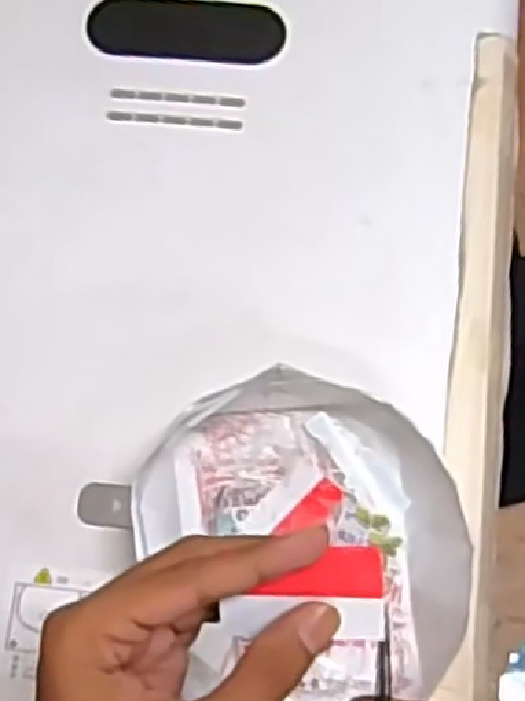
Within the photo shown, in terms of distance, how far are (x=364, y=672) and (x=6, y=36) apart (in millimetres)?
437

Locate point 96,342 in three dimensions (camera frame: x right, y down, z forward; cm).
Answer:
(-9.6, -0.4, 58.6)

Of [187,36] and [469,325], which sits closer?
[469,325]

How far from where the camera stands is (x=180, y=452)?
1.827 feet

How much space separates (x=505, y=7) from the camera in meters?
0.67

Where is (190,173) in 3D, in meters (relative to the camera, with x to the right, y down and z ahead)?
(-0.044, -0.105, 0.623)

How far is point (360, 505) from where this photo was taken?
55.1cm

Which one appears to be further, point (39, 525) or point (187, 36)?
point (187, 36)

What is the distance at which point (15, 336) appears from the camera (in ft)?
1.90

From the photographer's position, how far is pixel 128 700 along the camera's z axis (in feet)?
1.09

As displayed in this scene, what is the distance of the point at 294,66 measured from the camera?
2.132 ft

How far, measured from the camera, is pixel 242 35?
65.7 centimetres

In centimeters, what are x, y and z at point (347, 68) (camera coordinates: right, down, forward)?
(5.0, -17.0, 64.8)

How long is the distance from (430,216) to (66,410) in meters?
0.24

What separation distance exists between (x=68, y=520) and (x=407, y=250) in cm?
24.9

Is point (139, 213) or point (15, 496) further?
point (139, 213)

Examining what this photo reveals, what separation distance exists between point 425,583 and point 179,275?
0.22m

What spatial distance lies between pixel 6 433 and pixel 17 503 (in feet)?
0.13

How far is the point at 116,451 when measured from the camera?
1.872ft

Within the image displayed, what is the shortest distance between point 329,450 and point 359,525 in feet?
0.15

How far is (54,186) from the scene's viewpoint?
0.61 meters
